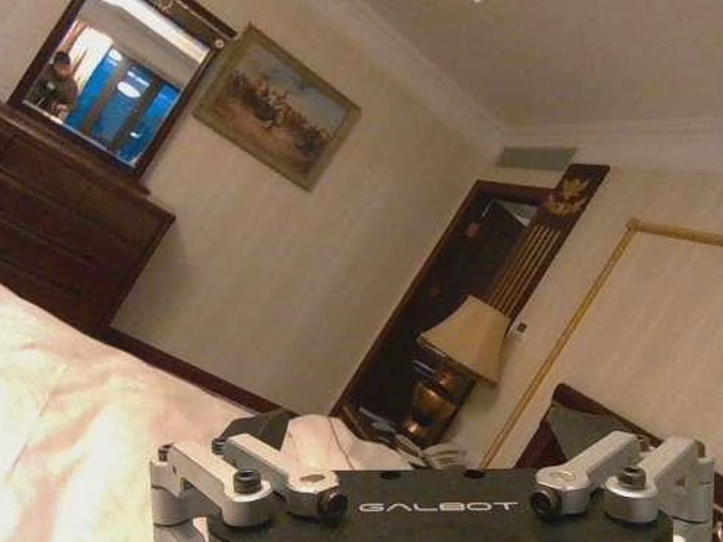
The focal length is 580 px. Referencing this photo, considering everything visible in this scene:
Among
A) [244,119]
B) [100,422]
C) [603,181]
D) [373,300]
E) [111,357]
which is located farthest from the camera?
[373,300]

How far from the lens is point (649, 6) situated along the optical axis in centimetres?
201.1

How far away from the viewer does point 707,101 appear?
2.303 meters

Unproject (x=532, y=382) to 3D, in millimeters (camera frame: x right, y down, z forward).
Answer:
(751, 489, 2486)

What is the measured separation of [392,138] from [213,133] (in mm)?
1070

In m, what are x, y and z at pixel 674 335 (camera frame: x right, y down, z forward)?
(1.144, 0.235, 2.042)

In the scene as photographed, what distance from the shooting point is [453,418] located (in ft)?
9.160

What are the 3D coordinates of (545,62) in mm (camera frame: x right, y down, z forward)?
(893, -1014, 2775)

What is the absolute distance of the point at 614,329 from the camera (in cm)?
227.7

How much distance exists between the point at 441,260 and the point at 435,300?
0.261 m

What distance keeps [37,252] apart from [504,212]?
2.540 m

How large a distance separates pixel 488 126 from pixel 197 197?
6.223 ft

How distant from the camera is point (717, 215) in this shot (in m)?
2.156

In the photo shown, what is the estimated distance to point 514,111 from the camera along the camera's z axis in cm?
350.6

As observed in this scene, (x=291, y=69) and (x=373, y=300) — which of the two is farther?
(x=373, y=300)

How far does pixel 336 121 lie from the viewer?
346.3cm

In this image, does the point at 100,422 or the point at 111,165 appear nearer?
the point at 100,422

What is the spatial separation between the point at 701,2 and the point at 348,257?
2326mm

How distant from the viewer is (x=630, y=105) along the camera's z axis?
105.61 inches

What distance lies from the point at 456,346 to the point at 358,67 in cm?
184.7

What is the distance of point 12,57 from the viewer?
9.401 ft

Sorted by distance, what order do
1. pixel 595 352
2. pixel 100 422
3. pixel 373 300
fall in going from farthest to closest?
pixel 373 300
pixel 595 352
pixel 100 422

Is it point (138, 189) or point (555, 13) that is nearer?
point (555, 13)
